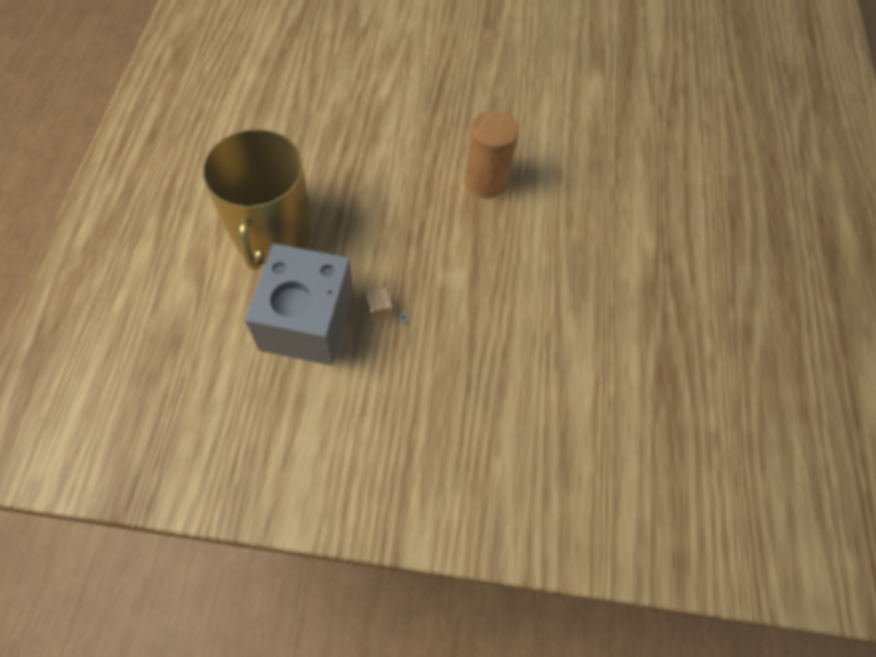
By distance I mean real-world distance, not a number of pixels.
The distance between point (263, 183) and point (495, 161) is 254mm.
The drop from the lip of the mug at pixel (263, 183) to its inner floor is 104mm.
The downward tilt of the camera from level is 63°.
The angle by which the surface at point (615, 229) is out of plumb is 90°.
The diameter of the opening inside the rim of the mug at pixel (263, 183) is 93mm.
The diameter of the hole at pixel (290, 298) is 39mm.
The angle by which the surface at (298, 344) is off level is 90°.
